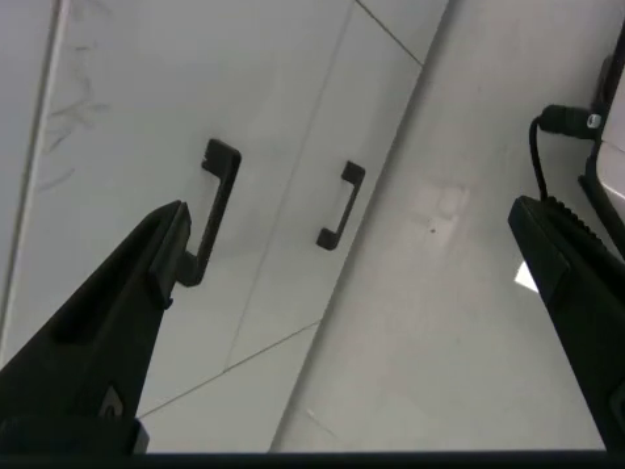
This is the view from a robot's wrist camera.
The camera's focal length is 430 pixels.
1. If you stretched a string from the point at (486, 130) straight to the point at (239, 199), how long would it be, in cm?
That's roughly 43.6 cm.
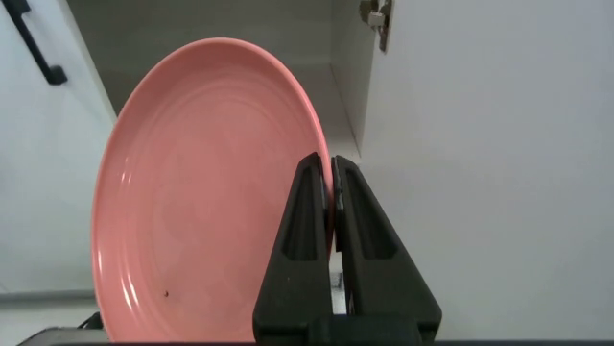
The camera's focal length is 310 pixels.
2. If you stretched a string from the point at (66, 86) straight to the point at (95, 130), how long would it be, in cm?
That's roughly 6.7 cm.
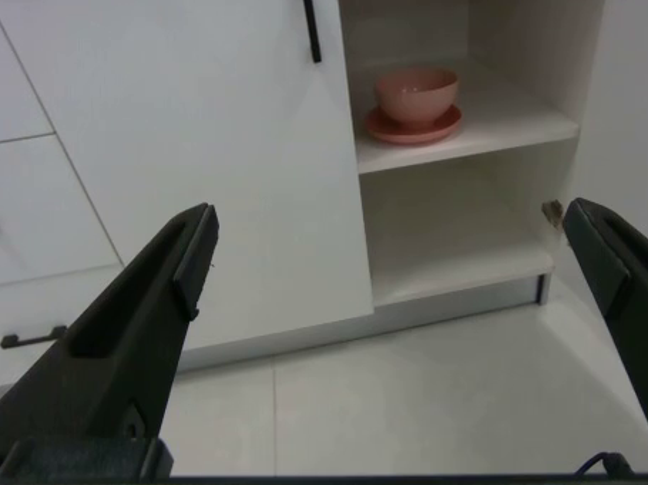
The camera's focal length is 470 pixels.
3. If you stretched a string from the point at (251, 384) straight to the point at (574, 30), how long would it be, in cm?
That's roughly 84.4 cm.
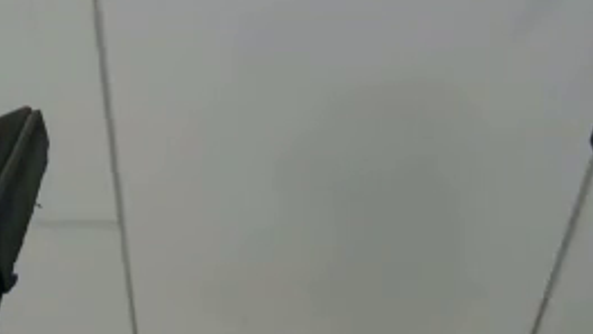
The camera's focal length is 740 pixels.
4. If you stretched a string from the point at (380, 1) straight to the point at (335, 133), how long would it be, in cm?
That's roughly 11.5 cm.
